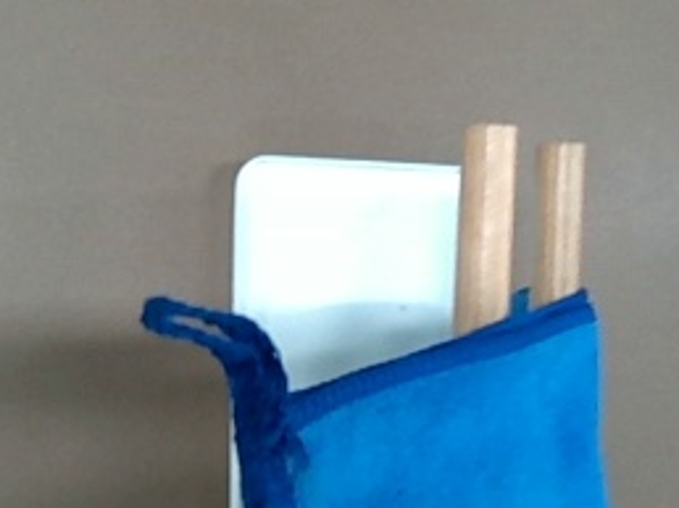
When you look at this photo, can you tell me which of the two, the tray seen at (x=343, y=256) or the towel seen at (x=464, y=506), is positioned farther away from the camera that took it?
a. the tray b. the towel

a. the tray

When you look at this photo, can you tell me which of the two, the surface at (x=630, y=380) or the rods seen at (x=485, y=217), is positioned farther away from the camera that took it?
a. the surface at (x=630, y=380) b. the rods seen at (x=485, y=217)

a. the surface at (x=630, y=380)

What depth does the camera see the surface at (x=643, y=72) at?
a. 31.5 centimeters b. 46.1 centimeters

b. 46.1 centimeters

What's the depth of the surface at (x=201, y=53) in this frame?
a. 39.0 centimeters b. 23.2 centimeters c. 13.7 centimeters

a. 39.0 centimeters

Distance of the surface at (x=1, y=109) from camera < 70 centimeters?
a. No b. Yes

b. Yes

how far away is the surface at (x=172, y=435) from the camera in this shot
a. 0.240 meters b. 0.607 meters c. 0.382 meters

c. 0.382 meters

